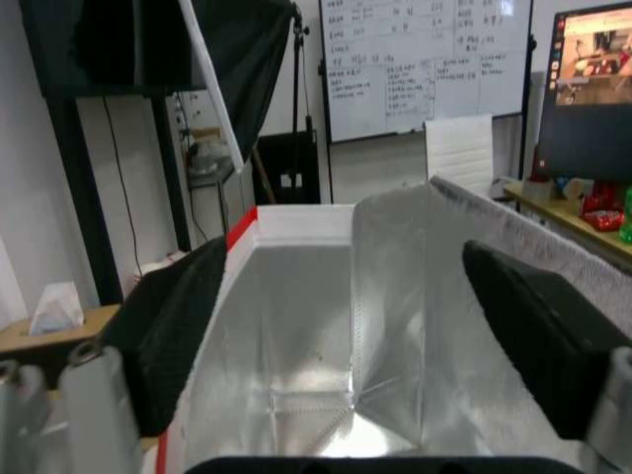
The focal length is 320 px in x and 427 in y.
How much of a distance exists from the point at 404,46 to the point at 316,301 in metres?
2.229

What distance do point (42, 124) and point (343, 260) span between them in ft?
2.699

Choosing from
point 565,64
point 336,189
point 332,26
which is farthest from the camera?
point 336,189

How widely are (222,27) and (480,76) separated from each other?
1983 mm

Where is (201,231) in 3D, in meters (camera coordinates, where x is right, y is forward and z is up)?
(-0.591, 1.650, 0.020)

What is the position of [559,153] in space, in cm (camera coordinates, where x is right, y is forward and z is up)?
(76.2, 98.9, 19.6)

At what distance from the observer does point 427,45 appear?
2229 millimetres

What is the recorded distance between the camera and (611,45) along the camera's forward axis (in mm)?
909

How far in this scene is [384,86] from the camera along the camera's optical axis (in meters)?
2.299

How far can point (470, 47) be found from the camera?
224.2 cm

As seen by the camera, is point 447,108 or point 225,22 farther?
point 447,108

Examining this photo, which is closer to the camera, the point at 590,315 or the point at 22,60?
the point at 590,315

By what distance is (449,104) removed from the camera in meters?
2.353

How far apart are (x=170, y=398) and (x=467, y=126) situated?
1997mm

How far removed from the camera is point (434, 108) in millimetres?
2359

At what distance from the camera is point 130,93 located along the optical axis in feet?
2.820

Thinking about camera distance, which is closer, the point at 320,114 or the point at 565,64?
the point at 565,64

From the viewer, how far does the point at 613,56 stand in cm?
90.9

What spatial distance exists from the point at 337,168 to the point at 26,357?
226.0 centimetres

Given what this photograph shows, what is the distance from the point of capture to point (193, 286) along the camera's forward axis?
104 millimetres

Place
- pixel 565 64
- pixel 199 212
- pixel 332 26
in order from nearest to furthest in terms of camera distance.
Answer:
pixel 565 64, pixel 199 212, pixel 332 26

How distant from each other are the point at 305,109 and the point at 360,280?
2236 millimetres

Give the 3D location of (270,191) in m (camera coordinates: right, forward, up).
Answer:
(-0.373, 2.639, 0.276)
